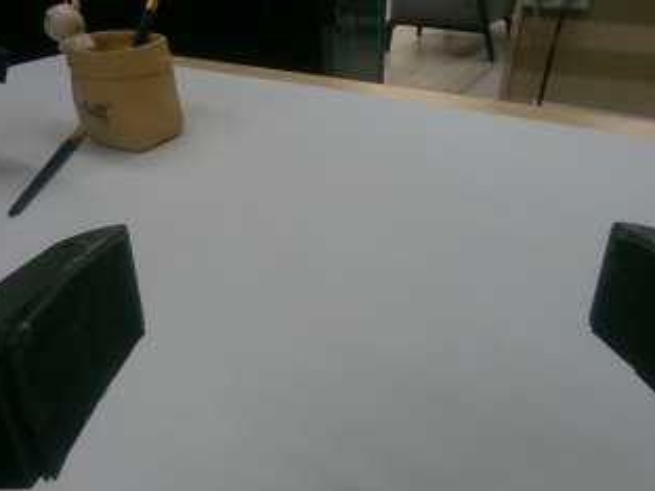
Jaw opening for the tan cup? 7.8cm
Find the distance between the tan cup and the camera. I'd estimate 33.9cm.
